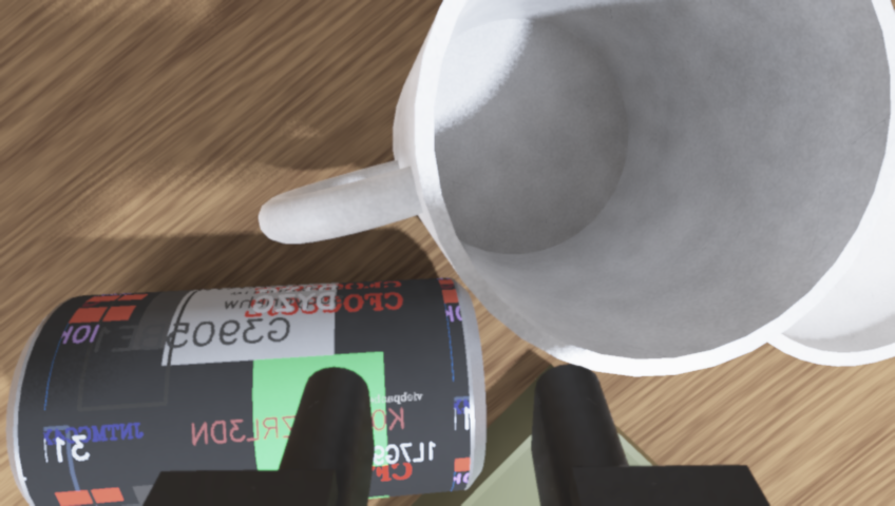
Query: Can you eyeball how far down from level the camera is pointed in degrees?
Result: ~78°.
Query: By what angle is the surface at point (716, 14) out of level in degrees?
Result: ~90°.
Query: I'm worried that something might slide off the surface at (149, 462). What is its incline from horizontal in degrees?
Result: ~3°.
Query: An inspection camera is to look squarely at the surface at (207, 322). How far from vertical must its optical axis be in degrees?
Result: ~59°.
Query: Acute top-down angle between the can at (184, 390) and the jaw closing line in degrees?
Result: ~0°.
